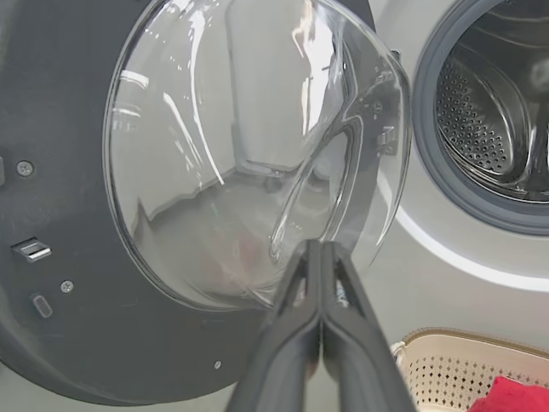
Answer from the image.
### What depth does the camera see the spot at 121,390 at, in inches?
11.0 in

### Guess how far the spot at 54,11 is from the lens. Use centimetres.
21.4 cm

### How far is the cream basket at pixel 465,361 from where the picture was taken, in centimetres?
55.9 cm

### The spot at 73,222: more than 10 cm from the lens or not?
Yes

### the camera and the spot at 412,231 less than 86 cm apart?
Yes

